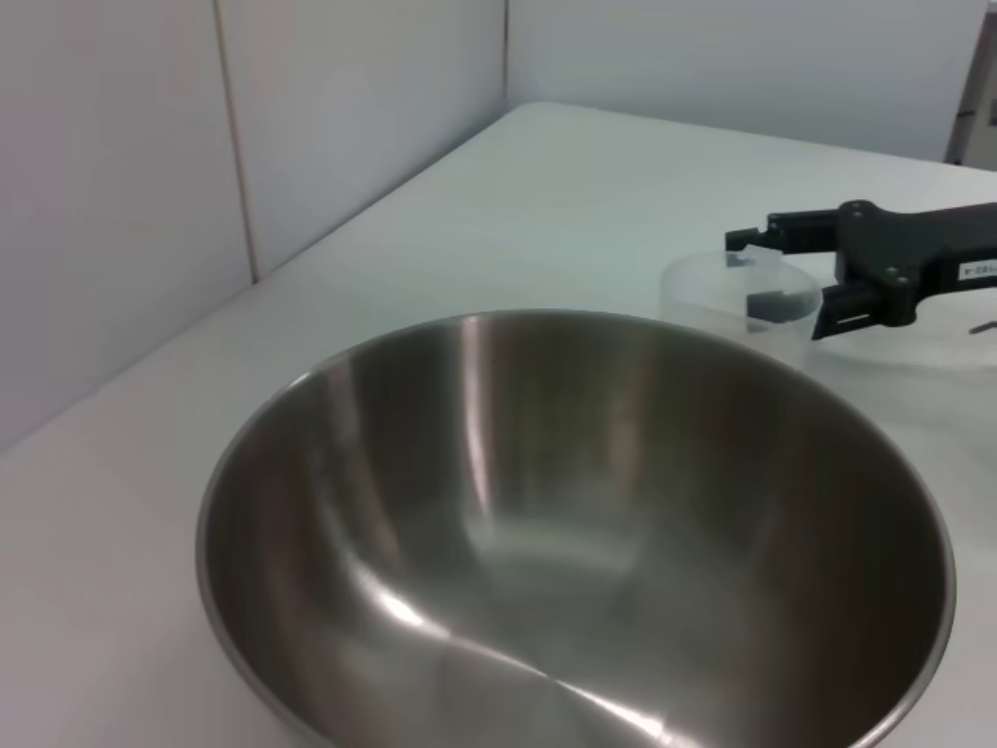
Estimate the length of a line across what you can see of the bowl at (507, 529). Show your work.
True size ~ 21.5 cm
Opposite edges: (200, 529), (944, 529)
Size in the image = 944 - 200 = 744 px
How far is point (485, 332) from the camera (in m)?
0.378
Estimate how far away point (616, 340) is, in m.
0.376
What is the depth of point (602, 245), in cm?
62.9
